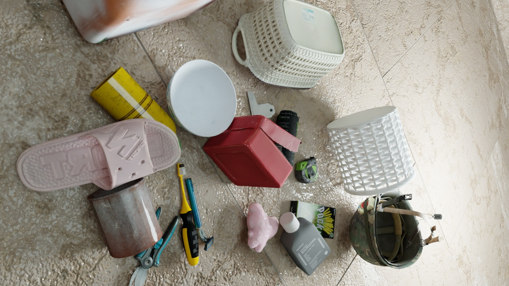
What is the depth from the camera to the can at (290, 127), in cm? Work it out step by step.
Edge pixels: (295, 112), (289, 162)
Real size across the view ≈ 12.0 cm
Size in the image = √((295 − 289)² + (162 − 112)²) = 50 px
Focal length ≈ 360 px
Depth = focal length × real size / size in the image = 360 × 12.0 / 50 = 86.4 cm
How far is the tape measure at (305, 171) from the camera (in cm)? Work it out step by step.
Edge pixels: (306, 158), (306, 183)
Real size across the view ≈ 6.3 cm
Size in the image = 183 − 158 = 25 px
Depth = focal length × real size / size in the image = 360 × 6.3 / 25 = 90.7 cm
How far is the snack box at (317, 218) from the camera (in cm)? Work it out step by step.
Edge pixels: (289, 210), (335, 218)
Real size across the view ≈ 11.8 cm
Size in the image = √((335 − 289)² + (218 − 210)²) = 47 px
Depth = focal length × real size / size in the image = 360 × 11.8 / 47 = 90.4 cm
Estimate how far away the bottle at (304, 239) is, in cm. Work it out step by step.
Edge pixels: (282, 214), (319, 265)
Real size across the view ≈ 14.6 cm
Size in the image = √((319 − 282)² + (265 − 214)²) = 63 px
Depth = focal length × real size / size in the image = 360 × 14.6 / 63 = 83.4 cm
